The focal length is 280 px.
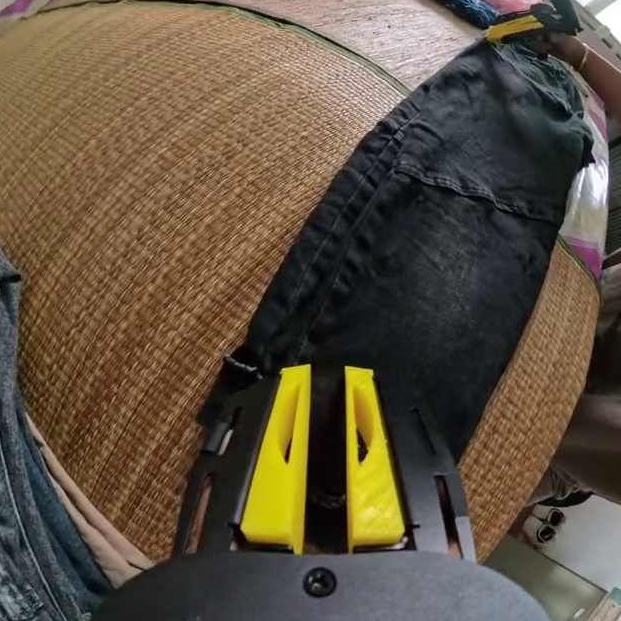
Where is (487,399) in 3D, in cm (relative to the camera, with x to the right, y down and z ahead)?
(12.8, 5.9, 17.1)

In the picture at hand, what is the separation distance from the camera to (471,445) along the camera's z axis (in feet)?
0.552

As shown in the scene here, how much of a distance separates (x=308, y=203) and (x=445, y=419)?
0.559ft

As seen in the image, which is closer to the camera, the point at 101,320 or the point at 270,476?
the point at 270,476

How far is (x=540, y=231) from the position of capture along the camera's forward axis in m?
0.209

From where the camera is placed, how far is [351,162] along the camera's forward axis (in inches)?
7.72

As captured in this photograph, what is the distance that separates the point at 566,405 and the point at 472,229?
7.61 inches

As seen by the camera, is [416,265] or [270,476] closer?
[270,476]

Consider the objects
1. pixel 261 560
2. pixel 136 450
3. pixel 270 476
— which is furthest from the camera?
pixel 136 450

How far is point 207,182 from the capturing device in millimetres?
182

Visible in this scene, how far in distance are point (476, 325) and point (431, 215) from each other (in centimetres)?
8.5

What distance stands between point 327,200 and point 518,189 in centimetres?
19.0

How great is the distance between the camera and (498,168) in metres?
0.217

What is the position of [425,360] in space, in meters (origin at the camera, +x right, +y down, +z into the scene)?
(0.073, 0.030, 0.167)

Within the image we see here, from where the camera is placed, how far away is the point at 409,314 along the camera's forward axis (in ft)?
0.564

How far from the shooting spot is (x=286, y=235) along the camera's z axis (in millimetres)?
182

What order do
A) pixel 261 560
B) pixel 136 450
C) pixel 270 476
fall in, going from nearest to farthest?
pixel 261 560 → pixel 270 476 → pixel 136 450

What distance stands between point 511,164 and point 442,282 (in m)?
0.175

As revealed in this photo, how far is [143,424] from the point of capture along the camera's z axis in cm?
14.6

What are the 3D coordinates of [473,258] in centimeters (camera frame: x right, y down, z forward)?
(11.9, -4.3, 18.9)

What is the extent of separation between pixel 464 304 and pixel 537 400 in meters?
0.120

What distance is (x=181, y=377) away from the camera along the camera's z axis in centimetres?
15.5

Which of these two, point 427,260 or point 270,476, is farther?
point 427,260
